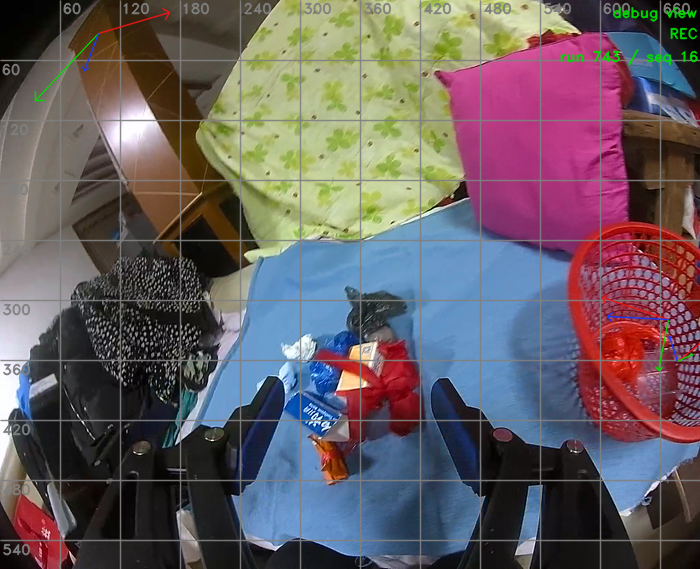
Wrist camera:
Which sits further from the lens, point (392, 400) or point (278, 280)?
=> point (278, 280)
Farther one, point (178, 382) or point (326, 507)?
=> point (178, 382)
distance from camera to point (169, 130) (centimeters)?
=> 75
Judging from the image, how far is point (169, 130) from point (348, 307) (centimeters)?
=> 110
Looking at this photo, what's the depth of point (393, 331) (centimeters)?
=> 43
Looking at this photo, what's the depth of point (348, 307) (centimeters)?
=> 56
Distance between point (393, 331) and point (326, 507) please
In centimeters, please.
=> 29
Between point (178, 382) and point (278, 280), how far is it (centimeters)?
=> 41
